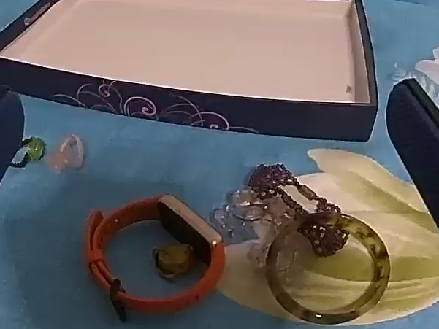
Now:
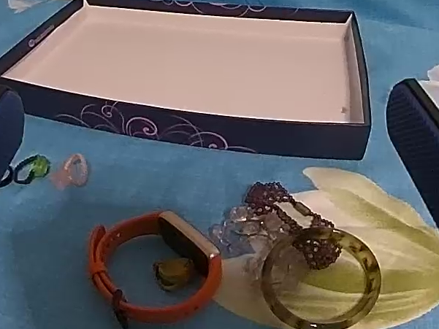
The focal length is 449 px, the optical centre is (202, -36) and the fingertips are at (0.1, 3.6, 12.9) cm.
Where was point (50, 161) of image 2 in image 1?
[46, 143]
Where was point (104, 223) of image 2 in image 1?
[101, 208]
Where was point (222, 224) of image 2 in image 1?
[224, 208]
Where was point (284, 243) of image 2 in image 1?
[289, 228]
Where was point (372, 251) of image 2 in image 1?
[380, 236]
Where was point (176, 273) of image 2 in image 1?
[176, 261]
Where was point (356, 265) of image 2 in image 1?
[364, 252]
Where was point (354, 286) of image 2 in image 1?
[362, 274]
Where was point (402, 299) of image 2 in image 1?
[412, 287]
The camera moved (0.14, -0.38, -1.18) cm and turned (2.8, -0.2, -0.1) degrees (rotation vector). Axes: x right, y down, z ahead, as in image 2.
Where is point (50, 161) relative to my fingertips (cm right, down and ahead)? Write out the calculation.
Match in image 1: (46, 143)
Lens distortion: too large to triangulate
Depth by eye ≈ 27.6 cm
Right of the camera ≈ -10.5 cm
Down from the camera ≈ 13.7 cm
Offset = (right, down, depth) − fingertips = (-10.5, 13.7, 27.6) − (0.1, 3.6, 12.9) = (-10.6, 10.1, 14.7) cm
Between the fingers? no
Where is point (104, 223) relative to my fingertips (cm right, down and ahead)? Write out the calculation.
Match in image 1: (101, 208)
Lens distortion: too large to triangulate
Depth by eye ≈ 22.7 cm
Right of the camera ≈ -5.8 cm
Down from the camera ≈ 15.2 cm
Offset = (right, down, depth) − fingertips = (-5.8, 15.2, 22.7) − (0.1, 3.6, 12.9) = (-5.9, 11.6, 9.8) cm
Between the fingers? no
